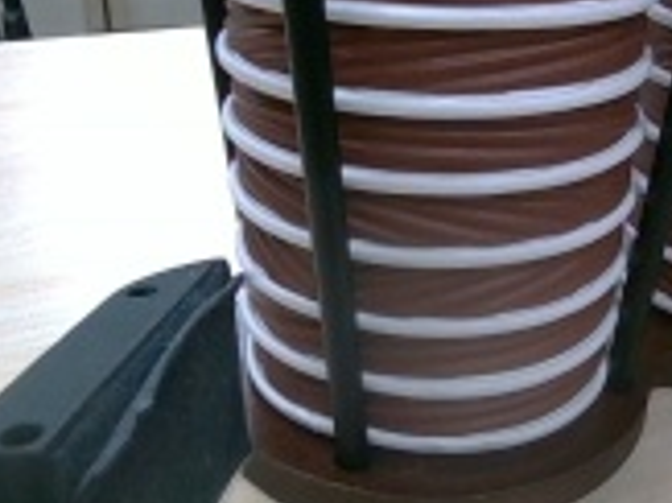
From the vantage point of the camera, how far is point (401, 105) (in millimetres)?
147

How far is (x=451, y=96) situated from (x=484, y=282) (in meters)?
0.037

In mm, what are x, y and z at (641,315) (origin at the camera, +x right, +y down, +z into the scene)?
(68, 14, 192)

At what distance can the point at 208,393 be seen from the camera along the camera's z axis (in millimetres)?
93

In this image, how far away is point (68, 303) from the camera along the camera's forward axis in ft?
0.867

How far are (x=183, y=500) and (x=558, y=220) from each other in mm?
96

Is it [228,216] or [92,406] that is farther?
[228,216]

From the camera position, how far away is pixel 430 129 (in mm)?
151

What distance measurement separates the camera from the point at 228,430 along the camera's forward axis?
0.325 feet

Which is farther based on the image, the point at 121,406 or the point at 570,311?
the point at 570,311

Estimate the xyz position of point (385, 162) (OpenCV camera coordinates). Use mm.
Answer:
(9, -15, 154)

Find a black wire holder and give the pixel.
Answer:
[303, 68]

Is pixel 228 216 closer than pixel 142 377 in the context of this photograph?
No

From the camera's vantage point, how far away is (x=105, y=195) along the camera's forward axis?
1.083ft

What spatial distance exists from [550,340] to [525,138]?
0.146 feet

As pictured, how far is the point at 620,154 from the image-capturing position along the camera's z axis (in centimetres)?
16.4

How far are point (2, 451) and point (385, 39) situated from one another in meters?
0.095

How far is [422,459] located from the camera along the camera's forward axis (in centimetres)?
18.3
